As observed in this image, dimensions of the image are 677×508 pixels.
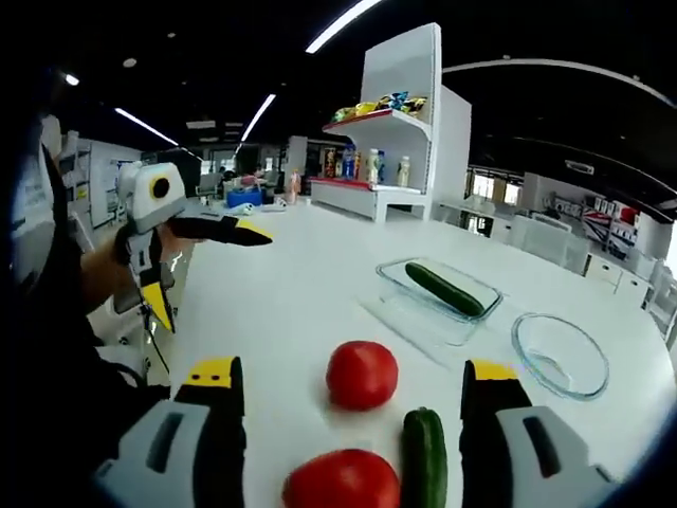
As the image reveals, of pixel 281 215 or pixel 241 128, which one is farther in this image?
pixel 241 128

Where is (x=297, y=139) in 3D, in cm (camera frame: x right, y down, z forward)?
(-170.3, -365.0, 624.9)

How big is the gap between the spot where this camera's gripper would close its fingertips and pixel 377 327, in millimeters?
191

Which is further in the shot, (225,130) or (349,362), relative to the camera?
(225,130)

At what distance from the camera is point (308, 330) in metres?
0.292

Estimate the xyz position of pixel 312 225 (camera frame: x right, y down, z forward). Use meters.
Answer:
(-0.153, -0.112, 0.862)

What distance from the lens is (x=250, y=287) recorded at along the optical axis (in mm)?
384

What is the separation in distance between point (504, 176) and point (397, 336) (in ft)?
23.009

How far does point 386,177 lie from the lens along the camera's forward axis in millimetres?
1291

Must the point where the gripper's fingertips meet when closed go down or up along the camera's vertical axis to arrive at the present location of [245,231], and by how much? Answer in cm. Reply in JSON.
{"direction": "up", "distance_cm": 8.3}

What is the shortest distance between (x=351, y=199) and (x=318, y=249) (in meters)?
0.587

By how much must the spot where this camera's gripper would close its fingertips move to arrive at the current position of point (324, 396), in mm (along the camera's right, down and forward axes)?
(-39, 89, 65)

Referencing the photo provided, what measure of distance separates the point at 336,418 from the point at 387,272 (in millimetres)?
252

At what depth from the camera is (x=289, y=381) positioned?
8.05 inches

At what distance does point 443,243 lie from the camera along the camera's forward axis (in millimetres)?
769

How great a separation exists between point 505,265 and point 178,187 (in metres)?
0.830

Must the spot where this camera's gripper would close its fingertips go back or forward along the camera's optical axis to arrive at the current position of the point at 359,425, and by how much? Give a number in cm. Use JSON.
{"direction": "forward", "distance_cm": 3.3}

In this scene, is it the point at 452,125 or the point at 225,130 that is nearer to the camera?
the point at 452,125

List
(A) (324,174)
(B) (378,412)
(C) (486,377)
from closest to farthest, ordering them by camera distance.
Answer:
(C) (486,377), (B) (378,412), (A) (324,174)

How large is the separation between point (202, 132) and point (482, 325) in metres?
7.865

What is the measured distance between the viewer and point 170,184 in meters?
0.181

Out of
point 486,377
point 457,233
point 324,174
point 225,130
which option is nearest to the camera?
point 486,377

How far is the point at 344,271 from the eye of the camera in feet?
1.606

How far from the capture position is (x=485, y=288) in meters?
0.333

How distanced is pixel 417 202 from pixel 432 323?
0.911 meters

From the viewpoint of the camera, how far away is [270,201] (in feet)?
3.991

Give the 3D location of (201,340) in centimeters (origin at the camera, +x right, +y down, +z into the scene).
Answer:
(-20.1, 11.5, 23.3)
